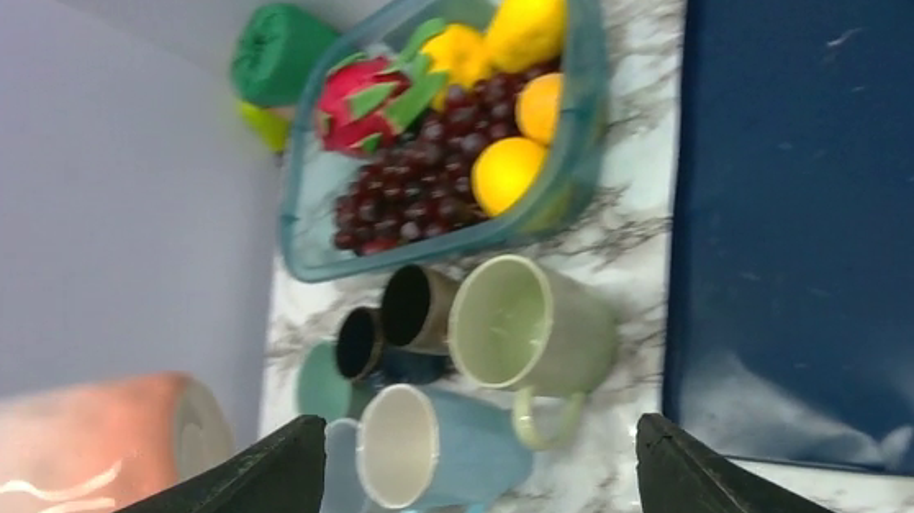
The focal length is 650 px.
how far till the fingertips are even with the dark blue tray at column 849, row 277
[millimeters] roughly 179mm
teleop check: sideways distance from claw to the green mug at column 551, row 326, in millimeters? right by 35mm
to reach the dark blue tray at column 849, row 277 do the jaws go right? yes
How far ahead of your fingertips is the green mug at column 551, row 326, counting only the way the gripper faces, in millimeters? roughly 179mm
